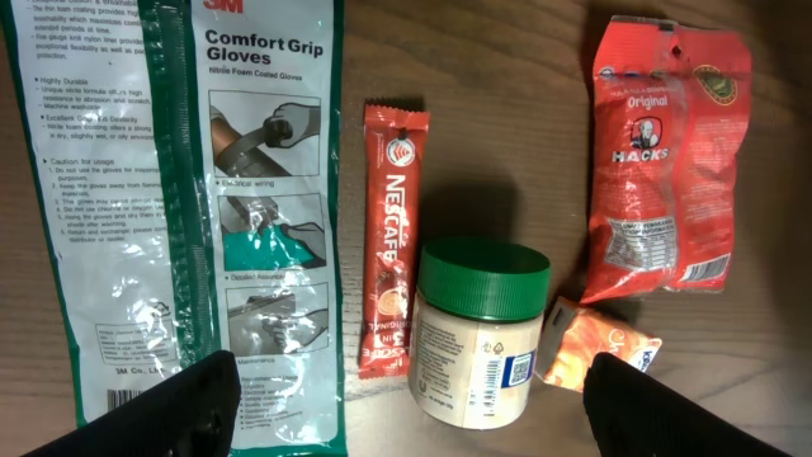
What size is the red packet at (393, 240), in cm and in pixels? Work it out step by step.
Real span ≈ 15.3 cm
Edges: (390, 374), (397, 109)
Span in the image = sqrt((397 - 390)^2 + (374 - 109)^2) = 265 px
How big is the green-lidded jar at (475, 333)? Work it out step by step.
Real span ≈ 9.7 cm
Edges: (462, 427), (489, 238)
Span in the image = sqrt((489 - 462)^2 + (427 - 238)^2) = 191 px
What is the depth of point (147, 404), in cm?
6.9
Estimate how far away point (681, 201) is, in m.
0.236
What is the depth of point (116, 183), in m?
0.183
